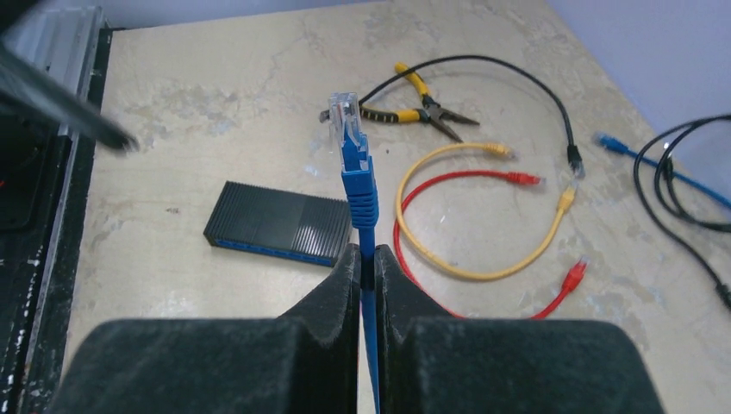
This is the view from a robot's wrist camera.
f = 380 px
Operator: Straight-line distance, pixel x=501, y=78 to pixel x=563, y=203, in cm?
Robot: 21.8 cm
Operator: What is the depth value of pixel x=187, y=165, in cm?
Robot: 43.9 cm
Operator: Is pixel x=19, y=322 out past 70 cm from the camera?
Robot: No
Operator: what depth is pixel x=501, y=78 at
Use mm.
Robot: 535 mm
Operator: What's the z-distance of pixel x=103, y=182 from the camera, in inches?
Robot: 16.6 in
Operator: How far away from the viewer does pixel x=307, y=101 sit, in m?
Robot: 0.497 m
